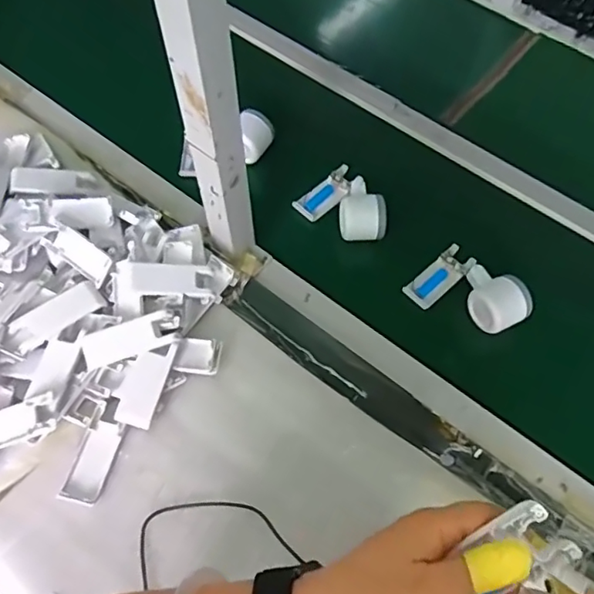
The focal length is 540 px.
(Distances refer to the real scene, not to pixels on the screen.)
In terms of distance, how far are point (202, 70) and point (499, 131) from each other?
0.740 m

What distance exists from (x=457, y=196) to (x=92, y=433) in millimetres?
607

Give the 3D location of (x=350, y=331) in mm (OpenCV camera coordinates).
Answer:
(66, 42, 663)

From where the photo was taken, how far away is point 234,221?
65.2cm

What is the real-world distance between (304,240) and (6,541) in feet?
1.551

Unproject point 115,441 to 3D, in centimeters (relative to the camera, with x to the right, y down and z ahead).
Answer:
(-19.4, 15.5, 58.2)

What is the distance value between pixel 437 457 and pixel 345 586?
0.324m

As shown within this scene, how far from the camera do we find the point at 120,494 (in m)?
0.559

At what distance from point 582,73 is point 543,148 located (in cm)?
14.0

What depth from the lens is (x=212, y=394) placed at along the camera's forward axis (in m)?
0.616

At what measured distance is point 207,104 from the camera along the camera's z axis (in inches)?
19.15

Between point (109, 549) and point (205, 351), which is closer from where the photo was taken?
point (109, 549)

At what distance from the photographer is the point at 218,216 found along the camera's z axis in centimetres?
63.0

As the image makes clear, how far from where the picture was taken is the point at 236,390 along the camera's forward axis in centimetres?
61.9

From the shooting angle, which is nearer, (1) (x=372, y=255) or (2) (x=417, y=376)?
(2) (x=417, y=376)

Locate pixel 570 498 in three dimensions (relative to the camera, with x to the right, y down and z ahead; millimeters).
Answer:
(294, 217, 575)

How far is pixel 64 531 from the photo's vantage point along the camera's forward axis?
53.8 cm

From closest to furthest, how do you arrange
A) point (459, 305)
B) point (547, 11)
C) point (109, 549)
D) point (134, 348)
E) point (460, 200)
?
1. point (109, 549)
2. point (134, 348)
3. point (459, 305)
4. point (460, 200)
5. point (547, 11)

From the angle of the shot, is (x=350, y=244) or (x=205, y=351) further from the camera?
(x=350, y=244)

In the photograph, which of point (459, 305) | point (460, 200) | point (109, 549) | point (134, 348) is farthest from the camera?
point (460, 200)

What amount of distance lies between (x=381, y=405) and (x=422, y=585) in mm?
329

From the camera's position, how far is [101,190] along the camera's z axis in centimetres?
72.7

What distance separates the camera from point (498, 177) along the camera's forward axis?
2.697 ft
